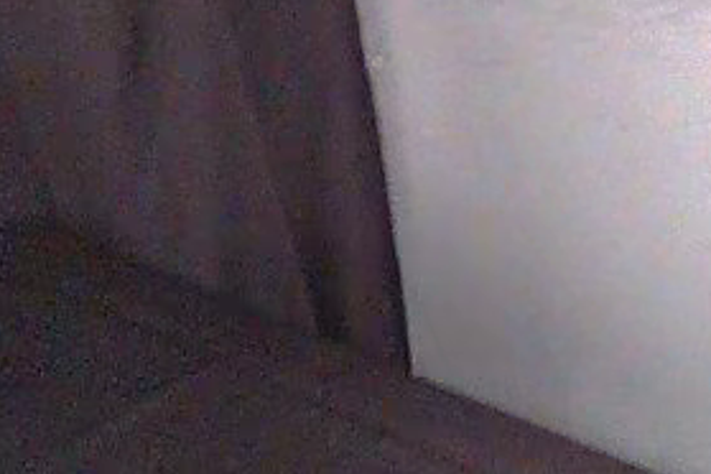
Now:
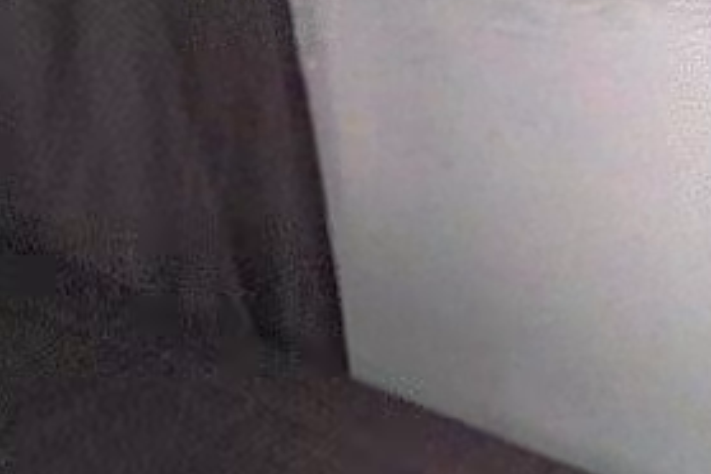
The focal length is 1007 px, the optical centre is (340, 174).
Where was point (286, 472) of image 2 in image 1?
[363, 469]
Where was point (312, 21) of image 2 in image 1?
[379, 24]
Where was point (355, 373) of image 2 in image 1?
[420, 372]
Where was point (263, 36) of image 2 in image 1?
[331, 39]
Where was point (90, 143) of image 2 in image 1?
[161, 144]
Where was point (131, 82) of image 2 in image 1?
[201, 84]
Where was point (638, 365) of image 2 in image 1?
[705, 368]
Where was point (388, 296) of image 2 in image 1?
[452, 296]
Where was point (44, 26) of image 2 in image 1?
[118, 30]
